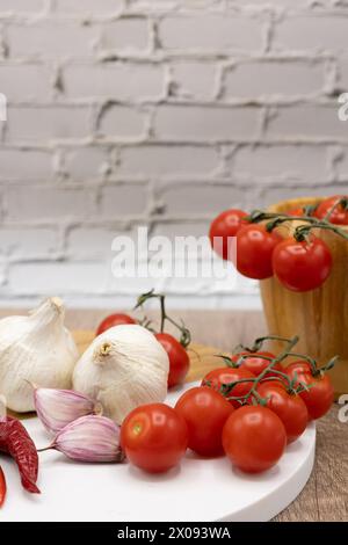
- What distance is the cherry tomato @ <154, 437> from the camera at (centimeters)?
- Roughly 55.4 centimeters
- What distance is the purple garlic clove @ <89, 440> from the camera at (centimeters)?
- Roughly 57.4 centimeters
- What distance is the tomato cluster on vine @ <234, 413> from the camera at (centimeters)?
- Roughly 56.5 centimeters
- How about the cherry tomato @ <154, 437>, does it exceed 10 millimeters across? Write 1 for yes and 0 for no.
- 1
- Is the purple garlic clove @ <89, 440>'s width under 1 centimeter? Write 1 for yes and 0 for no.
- 0
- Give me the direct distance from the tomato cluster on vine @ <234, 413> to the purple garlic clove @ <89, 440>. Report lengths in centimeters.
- Roughly 6.8 centimeters
